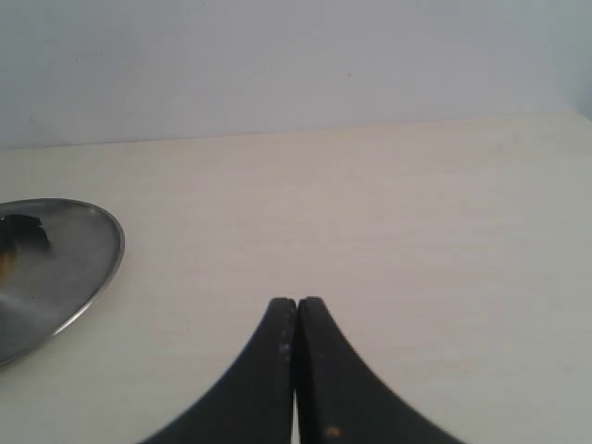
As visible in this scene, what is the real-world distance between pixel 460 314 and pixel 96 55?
1.806 ft

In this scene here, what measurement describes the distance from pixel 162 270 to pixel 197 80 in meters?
0.32

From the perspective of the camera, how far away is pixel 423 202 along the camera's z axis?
1.674 feet

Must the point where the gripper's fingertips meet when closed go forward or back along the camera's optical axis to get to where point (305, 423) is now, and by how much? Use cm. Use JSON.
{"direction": "back", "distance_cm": 2.9}

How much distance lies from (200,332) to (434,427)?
1.056 feet

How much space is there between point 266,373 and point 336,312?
1.002 ft

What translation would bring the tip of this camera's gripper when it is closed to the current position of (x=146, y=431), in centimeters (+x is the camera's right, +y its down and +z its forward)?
(-9.7, 11.3, 17.8)

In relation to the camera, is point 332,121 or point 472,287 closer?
point 472,287

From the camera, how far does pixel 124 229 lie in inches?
19.27

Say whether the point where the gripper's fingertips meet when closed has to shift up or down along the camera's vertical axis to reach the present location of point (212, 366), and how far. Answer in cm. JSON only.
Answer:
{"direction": "down", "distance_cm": 8.6}

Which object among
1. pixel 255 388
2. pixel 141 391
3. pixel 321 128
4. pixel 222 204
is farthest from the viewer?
pixel 321 128

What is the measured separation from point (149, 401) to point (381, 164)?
0.39 metres

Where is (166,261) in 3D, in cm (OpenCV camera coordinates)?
(-12.4, 5.5, 44.1)

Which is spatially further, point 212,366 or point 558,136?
point 558,136

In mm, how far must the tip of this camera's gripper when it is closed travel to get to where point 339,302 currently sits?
273

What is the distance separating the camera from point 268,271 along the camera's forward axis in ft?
1.39

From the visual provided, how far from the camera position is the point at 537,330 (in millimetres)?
353

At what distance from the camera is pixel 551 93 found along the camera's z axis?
66.5cm

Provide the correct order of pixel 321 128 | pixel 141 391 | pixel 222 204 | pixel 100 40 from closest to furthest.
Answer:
1. pixel 141 391
2. pixel 222 204
3. pixel 100 40
4. pixel 321 128

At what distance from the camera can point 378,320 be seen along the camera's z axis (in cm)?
36.8

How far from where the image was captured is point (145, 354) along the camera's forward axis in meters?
0.35

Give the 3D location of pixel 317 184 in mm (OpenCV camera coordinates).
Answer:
(28, -24, 552)

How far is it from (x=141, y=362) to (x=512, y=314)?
0.29 m

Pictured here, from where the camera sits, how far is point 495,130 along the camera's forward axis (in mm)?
656

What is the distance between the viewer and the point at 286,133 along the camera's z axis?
681mm

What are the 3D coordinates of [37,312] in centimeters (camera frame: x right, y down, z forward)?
(-21.6, 9.1, 38.8)

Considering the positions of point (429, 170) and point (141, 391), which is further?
point (429, 170)
